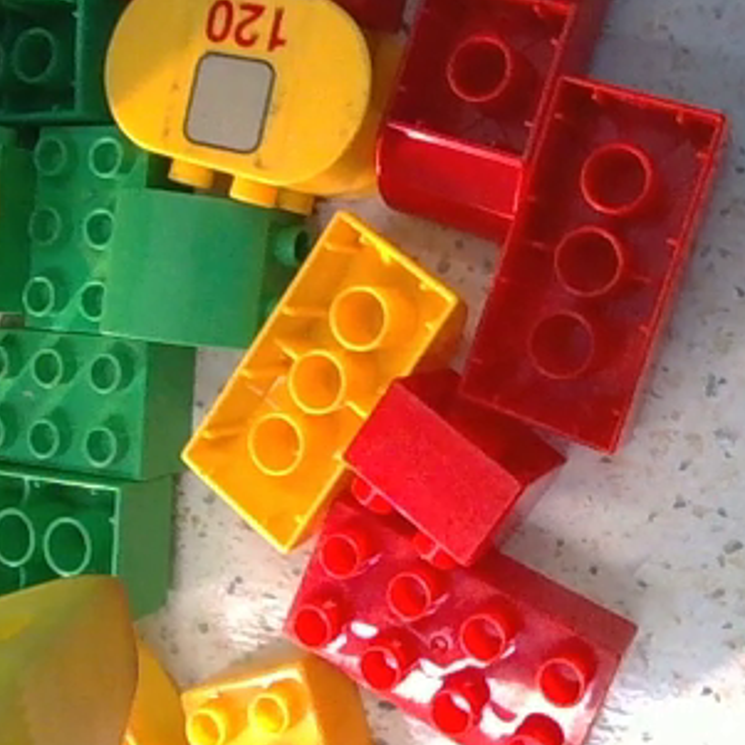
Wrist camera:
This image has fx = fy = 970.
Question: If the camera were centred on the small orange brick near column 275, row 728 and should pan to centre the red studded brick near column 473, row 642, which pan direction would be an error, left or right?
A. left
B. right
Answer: A

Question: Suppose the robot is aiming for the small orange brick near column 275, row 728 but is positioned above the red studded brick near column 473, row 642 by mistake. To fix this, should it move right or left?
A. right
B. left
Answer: B

